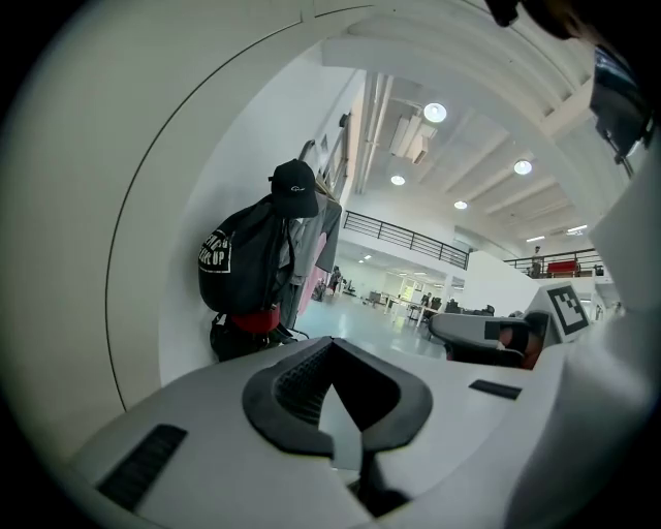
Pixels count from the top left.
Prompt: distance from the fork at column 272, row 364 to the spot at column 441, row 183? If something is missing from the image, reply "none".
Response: none

Prompt: Measure the straight-line distance from the spot at column 459, row 159 to the spot at column 398, row 186.
Response: Estimated: 2.69m.

Prompt: How far into the scene is the cap, counting from the camera? If something is missing from the image, reply "none".
Response: About 0.52m from the camera.

